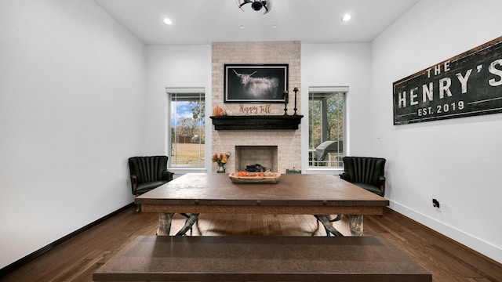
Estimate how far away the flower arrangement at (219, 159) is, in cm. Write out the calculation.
Opposite edges: (211, 157), (229, 157)
Physical size ≈ 34.6 cm
Size in pixels = 229 − 211 = 18 px
Focal length ≈ 200 px
Depth = focal length × physical size ÷ size in pixels = 200 × 34.6 ÷ 18 = 384.4 cm
